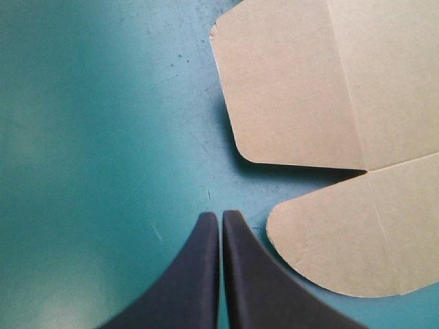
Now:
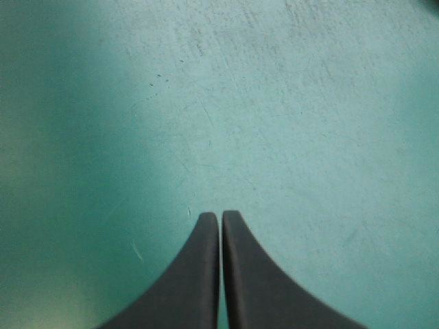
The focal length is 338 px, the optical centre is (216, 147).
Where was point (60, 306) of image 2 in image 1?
[82, 283]
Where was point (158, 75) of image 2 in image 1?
[179, 56]
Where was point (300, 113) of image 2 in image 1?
hidden
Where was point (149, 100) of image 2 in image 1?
[170, 81]
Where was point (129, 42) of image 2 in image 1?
[150, 21]
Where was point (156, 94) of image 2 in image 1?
[176, 75]
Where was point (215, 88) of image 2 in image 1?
hidden
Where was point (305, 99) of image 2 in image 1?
hidden
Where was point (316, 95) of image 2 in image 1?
hidden
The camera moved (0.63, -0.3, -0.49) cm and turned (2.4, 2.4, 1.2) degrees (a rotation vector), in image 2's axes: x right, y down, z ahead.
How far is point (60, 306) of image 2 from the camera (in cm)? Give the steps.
Same point in image 1: (82, 283)
Lens distortion: small
Corrected for the turn = (82, 283) rotated by (-2.4, -2.4, -1.2) degrees = (66, 305)
Parallax in x = 66 − 60 = 6 px, too small to triangulate
Depth by eye ≈ 27.1 cm
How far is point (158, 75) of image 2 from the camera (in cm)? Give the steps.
Same point in image 1: (179, 56)
Lens distortion: small
Corrected for the turn = (179, 56) rotated by (-2.4, -2.4, -1.2) degrees = (163, 71)
Parallax in x = 163 − 158 = 5 px, too small to triangulate
Depth by eye ≈ 35.2 cm
